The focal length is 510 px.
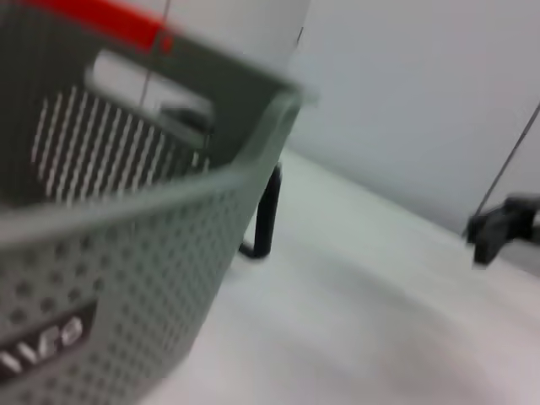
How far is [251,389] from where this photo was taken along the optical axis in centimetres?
33.4

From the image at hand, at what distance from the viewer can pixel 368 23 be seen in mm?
828

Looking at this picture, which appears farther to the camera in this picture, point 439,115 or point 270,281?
point 439,115

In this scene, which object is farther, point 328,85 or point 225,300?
point 328,85

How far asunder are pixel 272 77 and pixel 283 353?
20.0cm

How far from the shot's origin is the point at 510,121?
0.786 metres

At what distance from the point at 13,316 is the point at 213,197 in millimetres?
96

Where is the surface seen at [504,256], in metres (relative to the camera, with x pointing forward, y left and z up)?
(0.819, -0.378, -0.079)

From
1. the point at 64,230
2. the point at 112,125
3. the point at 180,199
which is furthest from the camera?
the point at 112,125

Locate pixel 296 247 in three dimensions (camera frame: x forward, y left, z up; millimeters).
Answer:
(551, -34, -45)

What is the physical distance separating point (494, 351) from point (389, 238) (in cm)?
21.3

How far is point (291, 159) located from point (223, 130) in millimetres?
539

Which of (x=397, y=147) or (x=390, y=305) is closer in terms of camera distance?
(x=390, y=305)

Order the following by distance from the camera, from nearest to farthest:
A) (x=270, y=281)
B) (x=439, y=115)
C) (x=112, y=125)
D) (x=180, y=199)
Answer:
1. (x=180, y=199)
2. (x=112, y=125)
3. (x=270, y=281)
4. (x=439, y=115)

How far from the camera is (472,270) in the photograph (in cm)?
68.4

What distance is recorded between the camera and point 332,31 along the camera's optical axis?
854 millimetres

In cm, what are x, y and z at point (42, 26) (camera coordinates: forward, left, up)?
(36.5, 15.6, 12.6)

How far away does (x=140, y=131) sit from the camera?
1.174 feet

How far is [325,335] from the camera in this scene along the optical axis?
42.0 centimetres

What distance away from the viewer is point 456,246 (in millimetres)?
749

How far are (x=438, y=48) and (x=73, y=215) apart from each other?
76.9cm

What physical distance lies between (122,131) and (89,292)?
21.1cm

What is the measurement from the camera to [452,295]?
584mm
